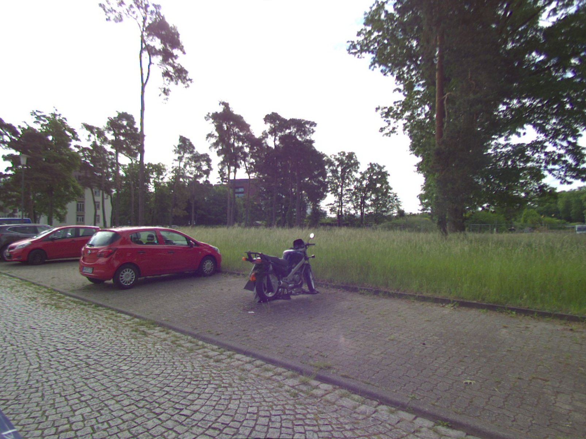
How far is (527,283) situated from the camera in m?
7.13

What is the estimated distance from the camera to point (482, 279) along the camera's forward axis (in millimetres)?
7618

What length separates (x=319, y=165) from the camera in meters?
56.9

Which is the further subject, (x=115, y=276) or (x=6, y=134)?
(x=6, y=134)

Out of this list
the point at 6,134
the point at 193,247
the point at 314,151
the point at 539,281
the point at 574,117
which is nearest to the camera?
the point at 539,281

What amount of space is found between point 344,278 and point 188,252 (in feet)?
14.1

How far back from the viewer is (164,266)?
934 cm

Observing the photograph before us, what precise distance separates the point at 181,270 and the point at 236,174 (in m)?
47.1

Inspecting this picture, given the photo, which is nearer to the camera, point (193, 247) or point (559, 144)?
point (193, 247)

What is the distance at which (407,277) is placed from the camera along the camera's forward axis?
8.50 m

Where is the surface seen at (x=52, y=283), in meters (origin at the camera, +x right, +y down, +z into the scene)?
(-6.63, 1.72, 9.68)

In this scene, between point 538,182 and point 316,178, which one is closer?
point 538,182

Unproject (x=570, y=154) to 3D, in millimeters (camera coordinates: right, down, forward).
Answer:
(17415, -3977, 24250)

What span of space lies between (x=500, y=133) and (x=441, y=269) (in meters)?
21.6

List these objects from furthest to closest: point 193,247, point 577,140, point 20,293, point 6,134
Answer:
point 6,134, point 577,140, point 193,247, point 20,293

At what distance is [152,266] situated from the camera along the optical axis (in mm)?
9086

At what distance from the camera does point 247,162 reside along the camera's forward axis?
61121 millimetres

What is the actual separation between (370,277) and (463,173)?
15688 millimetres

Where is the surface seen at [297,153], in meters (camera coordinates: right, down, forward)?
(0.70, -9.75, 55.91)

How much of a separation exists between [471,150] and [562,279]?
702 inches

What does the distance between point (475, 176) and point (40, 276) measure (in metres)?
21.7

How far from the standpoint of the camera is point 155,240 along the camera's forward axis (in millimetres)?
9368

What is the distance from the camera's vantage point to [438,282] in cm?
819
